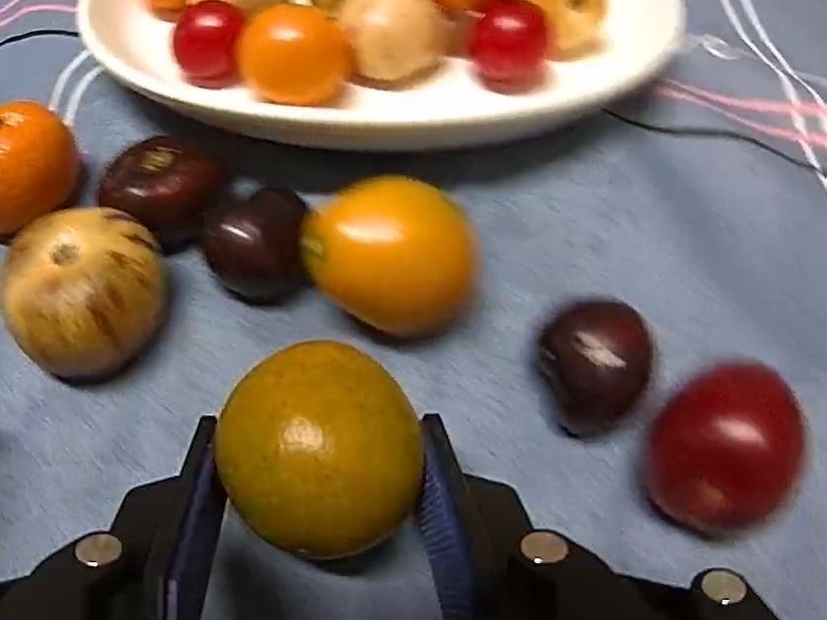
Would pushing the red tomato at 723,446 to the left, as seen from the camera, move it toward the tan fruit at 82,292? yes
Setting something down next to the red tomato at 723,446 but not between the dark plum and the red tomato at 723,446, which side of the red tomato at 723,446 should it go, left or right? right
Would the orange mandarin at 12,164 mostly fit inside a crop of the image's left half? yes
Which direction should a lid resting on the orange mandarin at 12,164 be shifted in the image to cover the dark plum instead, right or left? right
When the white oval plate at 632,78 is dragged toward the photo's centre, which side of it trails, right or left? right
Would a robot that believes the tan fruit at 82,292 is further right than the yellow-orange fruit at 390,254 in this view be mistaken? yes
